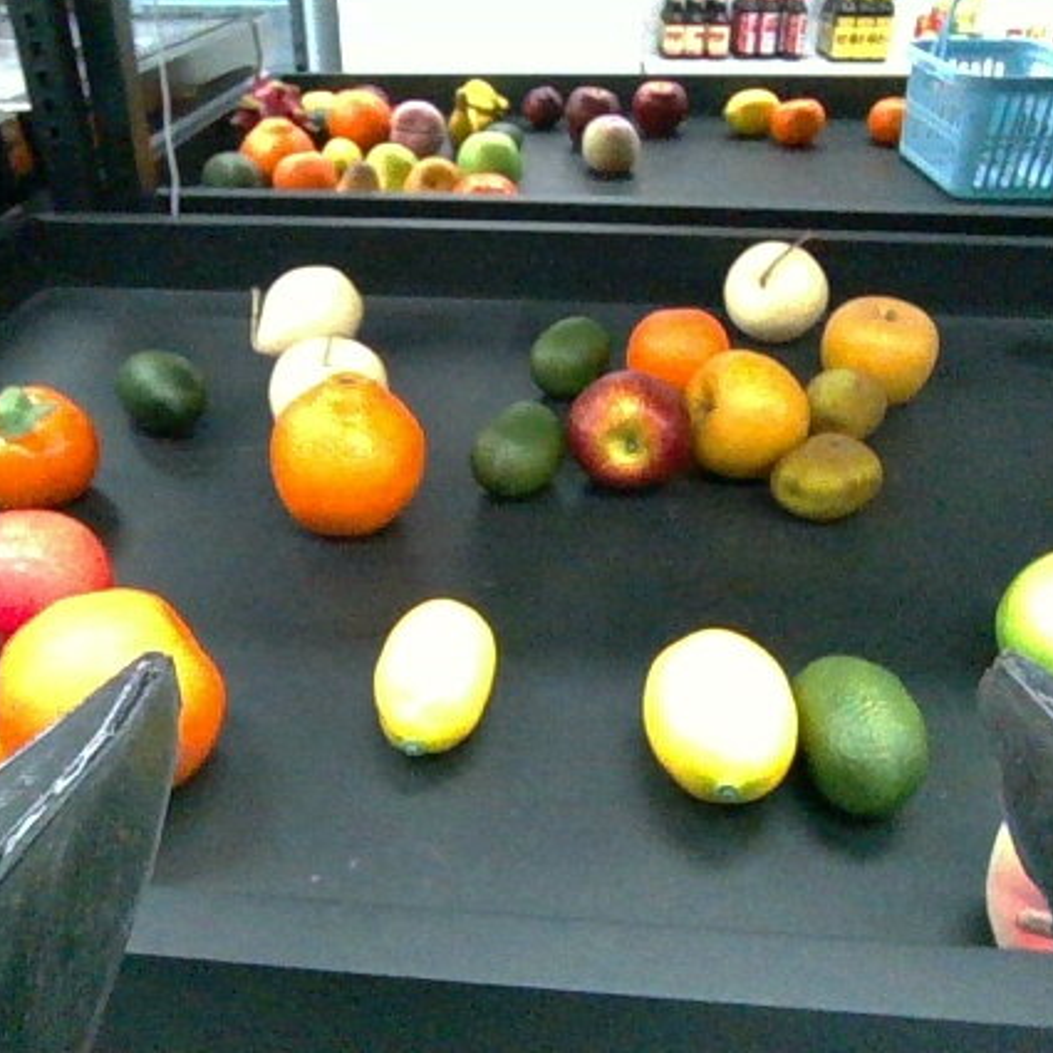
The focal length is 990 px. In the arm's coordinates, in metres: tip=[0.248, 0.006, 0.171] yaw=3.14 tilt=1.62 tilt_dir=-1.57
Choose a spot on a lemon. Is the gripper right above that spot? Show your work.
Lemon: at (722, 709)
Going straight down, the gripper lands: below the image
Error right in the image ≈ 0.088 m
Error up in the image ≈ 0.263 m
Image right, in the arm's axes = (cos(yaw), sin(yaw)) = (cos(3.14), sin(3.14)) = (-1.000, 0.002)
Image up, in the arm's axes = (-sin(yaw), cos(yaw)) = (-0.002, -1.000)
Move = error right · image right + error up · image up = 0.088 · (-1.000, 0.002) + 0.263 · (-0.002, -1.000) = (-0.089, -0.263) m
Target = tip + move = (0.248, 0.006) + (-0.089, -0.263) = (0.159, -0.257) m
Length of the move = √((-0.089)² + (-0.263)²) = 0.278 m
Lined up (within 0.02 m)? 0.278 ≥ 0.02, so no
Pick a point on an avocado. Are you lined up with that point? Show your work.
Avocado: at (858, 732)
Going straight down, the gripper lands: below the image
Error right in the image ≈ 0.149 m
Error up in the image ≈ 0.259 m
Image right, in the arm's axes = (cos(yaw), sin(yaw)) = (cos(3.14), sin(3.14)) = (-1.000, 0.002)
Image up, in the arm's axes = (-sin(yaw), cos(yaw)) = (-0.002, -1.000)
Move = error right · image right + error up · image up = 0.149 · (-1.000, 0.002) + 0.259 · (-0.002, -1.000) = (-0.150, -0.259) m
Target = tip + move = (0.248, 0.006) + (-0.150, -0.259) = (0.098, -0.253) m
Length of the move = √((-0.150)² + (-0.259)²) = 0.299 m
Lined up (within 0.02 m)? 0.299 ≥ 0.02, so no
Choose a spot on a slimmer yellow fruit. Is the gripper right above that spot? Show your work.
Slimmer yellow fruit: at (434, 672)
Going straight down, the gripper lands: below the image
Error right in the image ≈ -0.043 m
Error up in the image ≈ 0.302 m
Image right, in the arm's axes = (cos(yaw), sin(yaw)) = (cos(3.14), sin(3.14)) = (-1.000, 0.002)
Image up, in the arm's axes = (-sin(yaw), cos(yaw)) = (-0.002, -1.000)
Move = error right · image right + error up · image up = -0.043 · (-1.000, 0.002) + 0.302 · (-0.002, -1.000) = (0.042, -0.302) m
Target = tip + move = (0.248, 0.006) + (0.042, -0.302) = (0.290, -0.296) m
Length of the move = √(0.042² + (-0.302)²) = 0.305 m
Lined up (within 0.02 m)? 0.305 ≥ 0.02, so no
